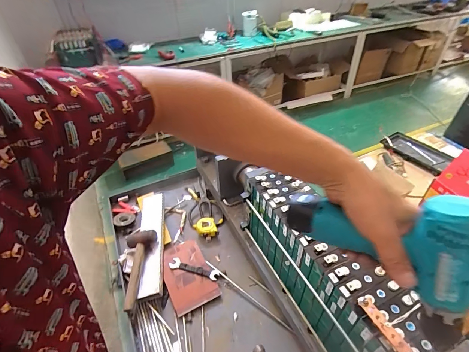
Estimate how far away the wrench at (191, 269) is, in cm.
83.6
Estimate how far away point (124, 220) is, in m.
0.992
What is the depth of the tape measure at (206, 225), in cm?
96.0
